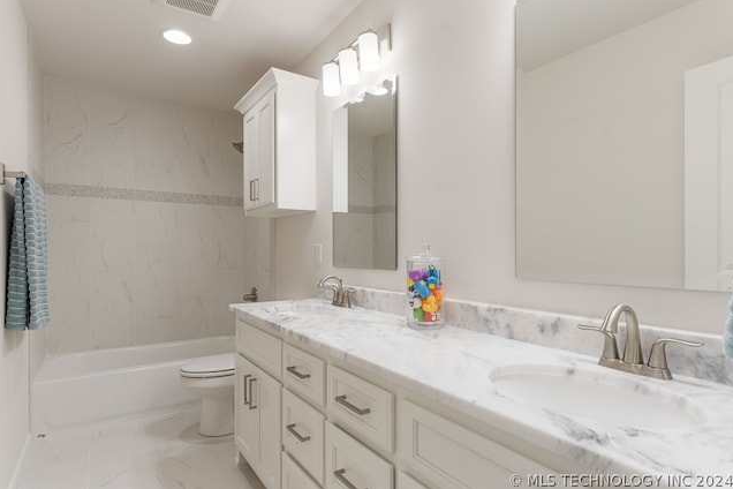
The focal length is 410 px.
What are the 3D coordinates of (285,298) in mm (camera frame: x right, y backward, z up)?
(-590, -2969, -389)

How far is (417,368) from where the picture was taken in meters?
0.98

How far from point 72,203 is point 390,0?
283 centimetres

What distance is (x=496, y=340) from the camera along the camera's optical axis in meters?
1.29

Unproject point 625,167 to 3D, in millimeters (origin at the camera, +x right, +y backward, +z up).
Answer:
(688, -1088, 204)

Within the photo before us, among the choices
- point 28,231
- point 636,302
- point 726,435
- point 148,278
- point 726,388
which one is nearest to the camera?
point 726,435

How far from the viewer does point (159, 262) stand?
3547 millimetres

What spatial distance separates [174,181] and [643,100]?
11.5ft

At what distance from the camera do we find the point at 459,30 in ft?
5.22

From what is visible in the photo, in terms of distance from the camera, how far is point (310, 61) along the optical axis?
2694 mm

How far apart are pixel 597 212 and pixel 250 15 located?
2073 mm

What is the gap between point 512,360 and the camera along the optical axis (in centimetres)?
107

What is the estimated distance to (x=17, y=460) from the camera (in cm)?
209

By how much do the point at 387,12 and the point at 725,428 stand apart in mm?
1999

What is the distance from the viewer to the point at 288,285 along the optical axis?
2.94m

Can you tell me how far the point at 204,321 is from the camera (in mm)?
3731

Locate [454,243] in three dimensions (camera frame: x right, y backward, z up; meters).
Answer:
(0.34, -1.60, 0.00)

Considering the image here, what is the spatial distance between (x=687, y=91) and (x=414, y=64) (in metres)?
1.10

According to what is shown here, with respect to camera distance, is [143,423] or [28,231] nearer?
[28,231]

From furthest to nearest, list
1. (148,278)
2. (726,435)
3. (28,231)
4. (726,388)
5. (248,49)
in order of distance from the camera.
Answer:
(148,278) → (248,49) → (28,231) → (726,388) → (726,435)

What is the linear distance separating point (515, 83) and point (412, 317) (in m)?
0.89

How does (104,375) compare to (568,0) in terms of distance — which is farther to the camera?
(104,375)

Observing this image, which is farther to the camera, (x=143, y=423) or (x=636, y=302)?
(x=143, y=423)
